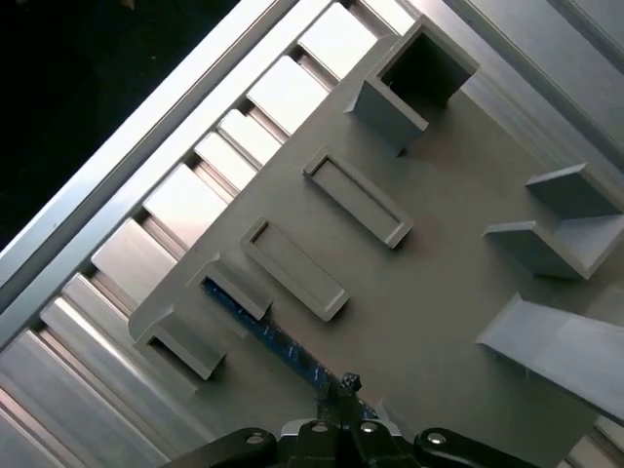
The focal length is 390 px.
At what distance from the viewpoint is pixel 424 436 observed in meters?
0.109

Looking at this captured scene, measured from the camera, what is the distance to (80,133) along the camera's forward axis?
0.997 m

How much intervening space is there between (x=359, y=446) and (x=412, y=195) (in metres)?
0.128

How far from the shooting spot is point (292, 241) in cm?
19.6

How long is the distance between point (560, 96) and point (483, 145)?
2.20 inches

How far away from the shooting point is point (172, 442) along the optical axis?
202 mm

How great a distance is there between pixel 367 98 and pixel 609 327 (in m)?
0.130

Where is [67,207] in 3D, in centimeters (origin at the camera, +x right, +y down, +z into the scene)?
(-12.7, -1.7, 20.0)

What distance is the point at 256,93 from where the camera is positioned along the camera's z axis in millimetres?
203

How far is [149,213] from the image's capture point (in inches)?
7.98

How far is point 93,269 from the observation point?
204 millimetres

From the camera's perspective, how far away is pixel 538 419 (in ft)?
0.659

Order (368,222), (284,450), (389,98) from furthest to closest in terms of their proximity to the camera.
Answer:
(368,222), (389,98), (284,450)

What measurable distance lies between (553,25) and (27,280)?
1.025 ft

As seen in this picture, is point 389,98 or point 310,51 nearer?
point 389,98

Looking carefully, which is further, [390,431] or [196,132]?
[196,132]

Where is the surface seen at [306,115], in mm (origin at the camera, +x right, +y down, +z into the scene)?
(-2, -65, 203)

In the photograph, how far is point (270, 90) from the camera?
20.4 cm

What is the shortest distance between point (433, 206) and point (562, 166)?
77 millimetres

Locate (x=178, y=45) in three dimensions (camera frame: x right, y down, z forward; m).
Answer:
(-0.346, -0.509, 1.006)

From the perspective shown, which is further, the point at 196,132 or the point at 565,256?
the point at 196,132

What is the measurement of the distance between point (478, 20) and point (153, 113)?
0.593 ft

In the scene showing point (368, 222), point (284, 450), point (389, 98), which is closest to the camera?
point (284, 450)
